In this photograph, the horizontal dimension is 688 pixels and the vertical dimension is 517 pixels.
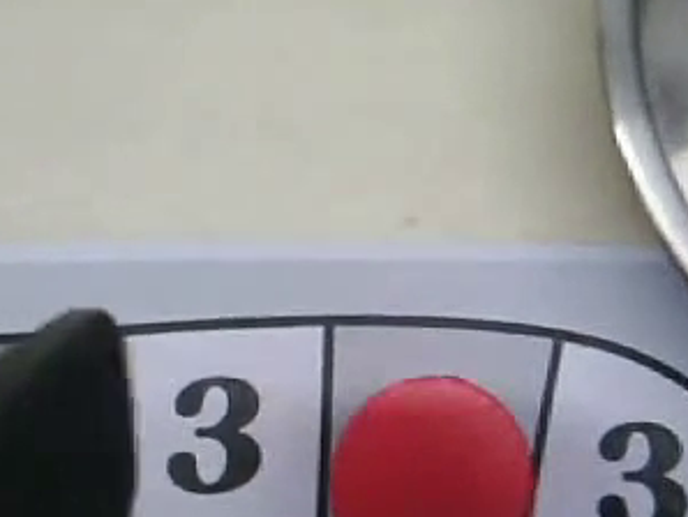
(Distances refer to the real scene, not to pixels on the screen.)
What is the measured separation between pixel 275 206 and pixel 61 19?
6.5 cm

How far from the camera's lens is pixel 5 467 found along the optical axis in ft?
0.321

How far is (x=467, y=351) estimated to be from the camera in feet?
0.819

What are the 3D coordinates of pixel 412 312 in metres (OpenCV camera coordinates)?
(0.015, 0.012, 0.251)

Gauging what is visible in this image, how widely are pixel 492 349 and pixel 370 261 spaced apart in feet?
0.107

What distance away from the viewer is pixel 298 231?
0.833ft

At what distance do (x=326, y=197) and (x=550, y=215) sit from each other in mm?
50

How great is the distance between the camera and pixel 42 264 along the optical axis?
0.254m

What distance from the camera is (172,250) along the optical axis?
25.4 cm

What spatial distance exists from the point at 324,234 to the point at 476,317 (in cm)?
3.8

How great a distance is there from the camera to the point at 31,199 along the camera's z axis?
25.6cm

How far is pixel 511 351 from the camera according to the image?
0.250 m

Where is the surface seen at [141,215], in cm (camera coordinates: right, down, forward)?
(-4.4, -1.0, 25.5)

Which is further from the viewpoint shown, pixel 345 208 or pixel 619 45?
pixel 345 208

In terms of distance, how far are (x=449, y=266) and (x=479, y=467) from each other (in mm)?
69

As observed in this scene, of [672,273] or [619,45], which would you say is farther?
[672,273]

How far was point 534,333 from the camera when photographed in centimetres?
25.0

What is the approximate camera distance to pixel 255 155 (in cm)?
25.6

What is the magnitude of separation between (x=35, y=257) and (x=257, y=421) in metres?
0.059

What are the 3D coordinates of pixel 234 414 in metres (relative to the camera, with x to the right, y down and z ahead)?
(-0.023, 0.032, 0.250)
